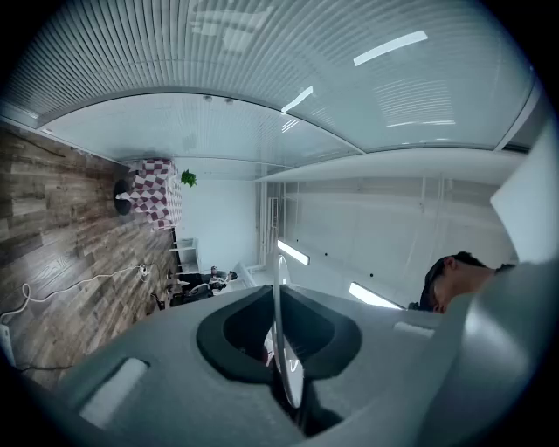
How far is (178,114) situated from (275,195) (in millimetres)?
3773

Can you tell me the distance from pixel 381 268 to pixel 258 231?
3.745 metres

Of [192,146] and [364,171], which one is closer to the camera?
[192,146]

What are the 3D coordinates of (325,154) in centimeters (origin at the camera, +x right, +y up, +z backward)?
(51.9, 73.1, -129.4)

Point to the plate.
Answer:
(291, 374)

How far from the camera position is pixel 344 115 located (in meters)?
0.564

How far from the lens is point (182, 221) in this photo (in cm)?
332.5

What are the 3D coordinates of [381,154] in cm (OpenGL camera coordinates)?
(93.4, 61.4, -92.7)

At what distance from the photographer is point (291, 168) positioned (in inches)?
79.78

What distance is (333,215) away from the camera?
8.897 ft

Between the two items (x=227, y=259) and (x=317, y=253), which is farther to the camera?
(x=227, y=259)

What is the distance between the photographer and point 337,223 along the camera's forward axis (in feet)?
8.649

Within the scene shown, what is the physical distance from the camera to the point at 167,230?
2814mm

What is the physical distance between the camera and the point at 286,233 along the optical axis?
429.7cm

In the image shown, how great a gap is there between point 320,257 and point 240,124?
306.9 cm

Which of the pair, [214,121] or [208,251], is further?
[208,251]

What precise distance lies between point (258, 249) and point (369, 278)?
142.85 inches

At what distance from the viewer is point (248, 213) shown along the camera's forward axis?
14.190 ft
